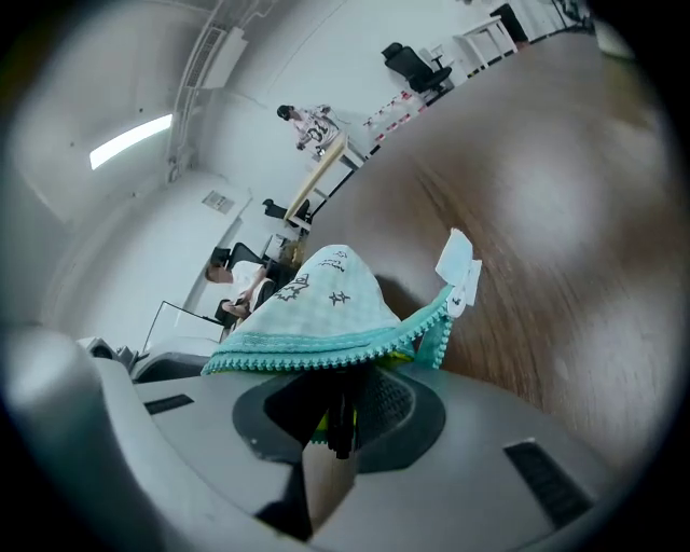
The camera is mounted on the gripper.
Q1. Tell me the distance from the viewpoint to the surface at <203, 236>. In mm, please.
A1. 2271 millimetres

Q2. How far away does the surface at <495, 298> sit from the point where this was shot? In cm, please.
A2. 10.7 centimetres

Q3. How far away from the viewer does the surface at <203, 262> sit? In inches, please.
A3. 84.5 inches

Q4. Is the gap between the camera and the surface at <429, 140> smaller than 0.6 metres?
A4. Yes

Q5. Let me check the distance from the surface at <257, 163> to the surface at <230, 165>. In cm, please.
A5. 66.3 centimetres

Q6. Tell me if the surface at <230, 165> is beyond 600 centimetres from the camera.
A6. No

